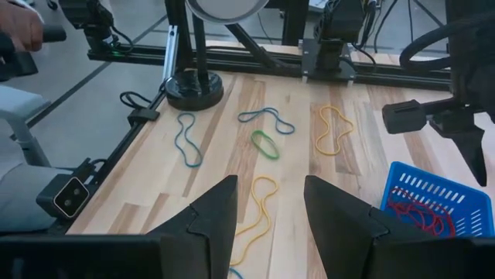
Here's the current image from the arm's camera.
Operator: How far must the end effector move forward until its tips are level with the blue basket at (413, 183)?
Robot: 211 mm or so.
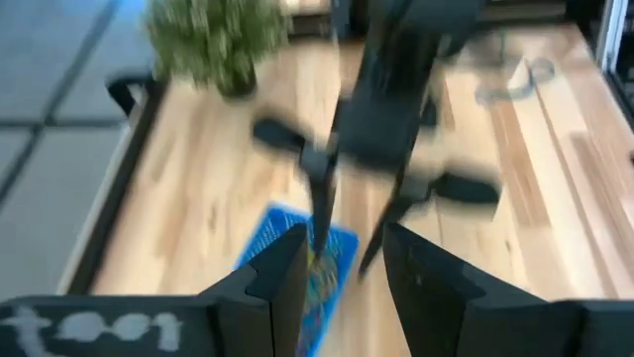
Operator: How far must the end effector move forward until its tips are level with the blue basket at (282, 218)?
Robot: 251 mm or so.
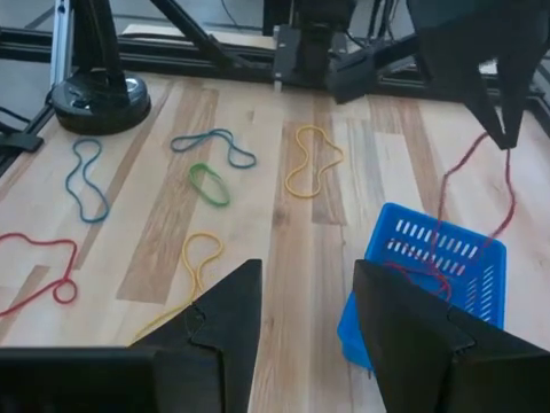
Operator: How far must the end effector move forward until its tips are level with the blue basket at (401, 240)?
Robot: 242 mm or so.
